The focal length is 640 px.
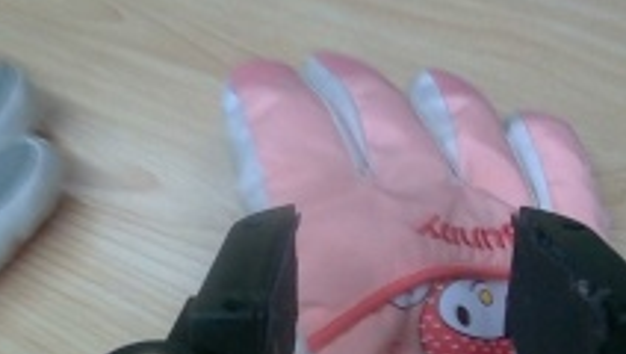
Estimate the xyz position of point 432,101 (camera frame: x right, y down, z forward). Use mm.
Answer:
(36, -22, 193)

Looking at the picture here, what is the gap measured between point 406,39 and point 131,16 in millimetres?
116

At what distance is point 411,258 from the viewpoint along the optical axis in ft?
0.48

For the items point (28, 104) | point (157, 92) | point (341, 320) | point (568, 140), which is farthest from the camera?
point (157, 92)

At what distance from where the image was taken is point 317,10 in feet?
0.89

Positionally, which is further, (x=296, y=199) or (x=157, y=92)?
(x=157, y=92)

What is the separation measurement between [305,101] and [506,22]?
0.12 m

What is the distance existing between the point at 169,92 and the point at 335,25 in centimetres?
7.1

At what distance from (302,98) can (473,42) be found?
10.4 cm

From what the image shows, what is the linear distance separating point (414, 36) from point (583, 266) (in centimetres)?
19.1

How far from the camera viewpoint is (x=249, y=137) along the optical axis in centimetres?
17.1

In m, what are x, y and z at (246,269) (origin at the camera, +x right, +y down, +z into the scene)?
(-0.008, 0.012, 0.083)

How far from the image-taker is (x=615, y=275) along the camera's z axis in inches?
3.02

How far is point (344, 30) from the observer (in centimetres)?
26.3

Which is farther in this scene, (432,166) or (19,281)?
(19,281)

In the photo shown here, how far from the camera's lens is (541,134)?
191mm

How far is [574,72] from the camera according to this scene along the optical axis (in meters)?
0.24

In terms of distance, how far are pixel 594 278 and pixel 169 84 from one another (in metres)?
0.20

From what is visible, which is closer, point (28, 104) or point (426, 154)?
point (426, 154)

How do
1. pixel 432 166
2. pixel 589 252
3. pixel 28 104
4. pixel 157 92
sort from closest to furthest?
pixel 589 252, pixel 432 166, pixel 28 104, pixel 157 92

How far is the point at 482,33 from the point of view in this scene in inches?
10.06

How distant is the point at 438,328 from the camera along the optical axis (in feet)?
0.46

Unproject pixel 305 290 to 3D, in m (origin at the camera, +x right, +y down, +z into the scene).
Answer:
(-0.002, 0.026, 0.144)
